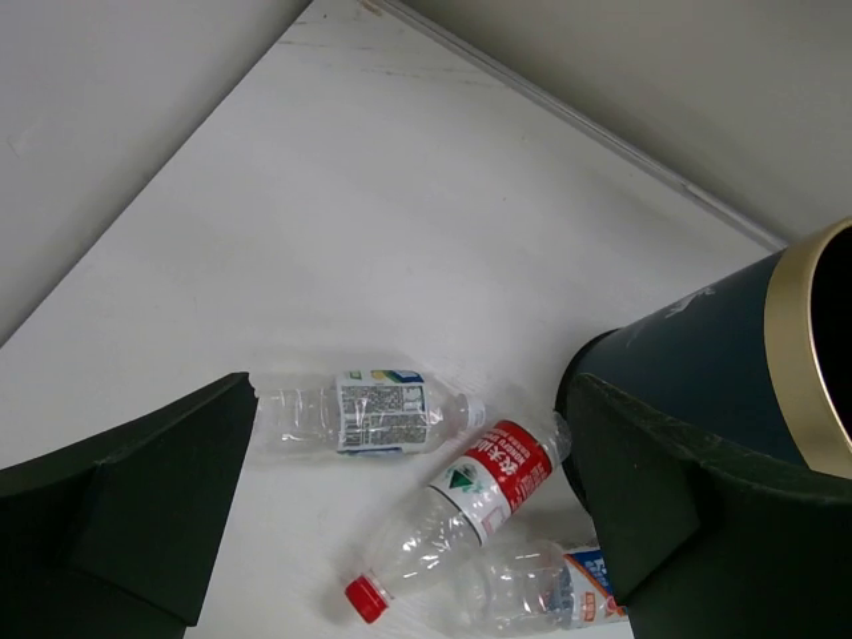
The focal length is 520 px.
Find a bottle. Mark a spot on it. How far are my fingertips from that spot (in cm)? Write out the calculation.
Where the fingertips would meet: at (409, 383), depth ≈ 14.9 cm
Bottle: at (450, 518), depth ≈ 40.9 cm
Forward = object depth - fingertip depth = 40.9 - 14.9 = 26.0 cm
Right of the fingertips ≈ 2.2 cm
Down from the fingertips ≈ 13.4 cm
Straight-line distance = sqrt(forward^2 + right^2 + down^2) = sqrt(26.0^2 + 2.2^2 + 13.4^2) = 29.3 cm
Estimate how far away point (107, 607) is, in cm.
8.3
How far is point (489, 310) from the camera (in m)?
0.534
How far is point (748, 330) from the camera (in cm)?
32.0
